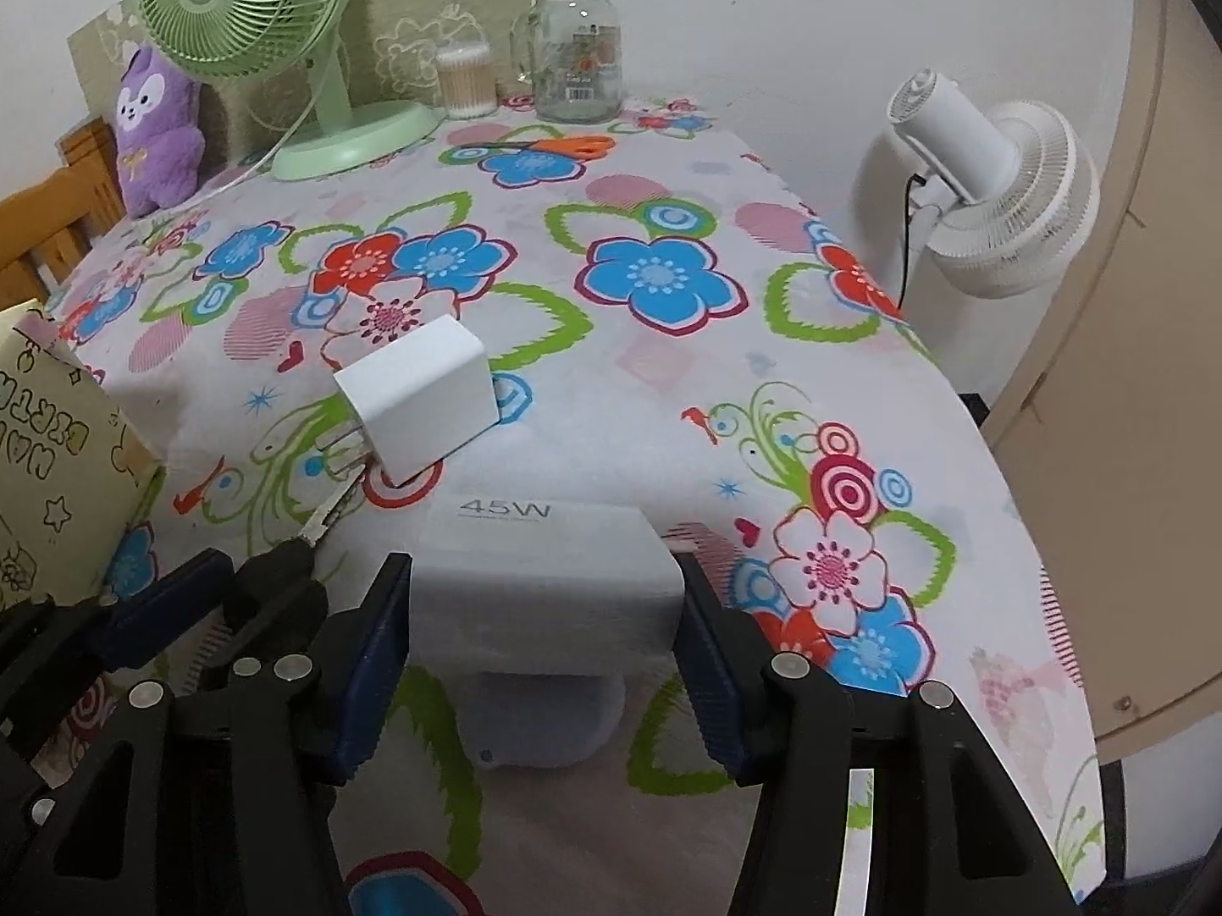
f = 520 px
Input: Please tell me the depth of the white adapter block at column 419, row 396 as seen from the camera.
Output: 15.6 centimetres.
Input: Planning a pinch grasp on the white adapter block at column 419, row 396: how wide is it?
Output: 4.5 centimetres.
